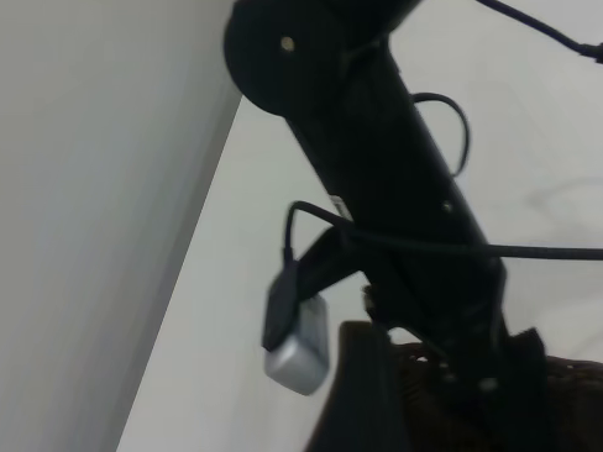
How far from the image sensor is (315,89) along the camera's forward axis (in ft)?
1.043

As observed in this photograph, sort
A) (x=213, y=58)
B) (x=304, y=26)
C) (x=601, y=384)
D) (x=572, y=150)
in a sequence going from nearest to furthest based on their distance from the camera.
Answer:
(x=304, y=26)
(x=601, y=384)
(x=572, y=150)
(x=213, y=58)

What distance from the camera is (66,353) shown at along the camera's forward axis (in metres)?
0.782

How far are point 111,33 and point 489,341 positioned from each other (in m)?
0.573

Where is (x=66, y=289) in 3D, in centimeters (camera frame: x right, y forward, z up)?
(-24.3, 77.8, -6.6)

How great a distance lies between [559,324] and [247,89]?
0.387 meters

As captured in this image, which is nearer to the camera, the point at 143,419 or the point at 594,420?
the point at 594,420

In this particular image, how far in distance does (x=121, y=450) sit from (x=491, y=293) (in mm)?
488

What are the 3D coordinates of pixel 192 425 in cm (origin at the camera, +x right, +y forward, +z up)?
(-10.5, 72.9, -19.1)

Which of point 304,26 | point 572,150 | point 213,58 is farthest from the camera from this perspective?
point 213,58

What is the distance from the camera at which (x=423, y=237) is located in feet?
1.240

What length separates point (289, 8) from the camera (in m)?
0.299

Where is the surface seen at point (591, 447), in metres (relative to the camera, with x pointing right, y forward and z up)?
(0.189, 0.508, -0.145)

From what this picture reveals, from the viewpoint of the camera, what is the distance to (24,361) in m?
0.735

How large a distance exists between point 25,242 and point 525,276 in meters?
0.461

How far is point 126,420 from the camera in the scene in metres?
0.852

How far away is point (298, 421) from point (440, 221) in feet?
1.171

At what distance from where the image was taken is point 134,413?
770 mm

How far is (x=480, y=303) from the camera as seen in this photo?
0.401 metres

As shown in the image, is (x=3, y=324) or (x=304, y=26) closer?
(x=304, y=26)

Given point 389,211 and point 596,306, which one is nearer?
point 389,211

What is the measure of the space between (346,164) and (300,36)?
0.228ft

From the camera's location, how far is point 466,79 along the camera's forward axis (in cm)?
75.5
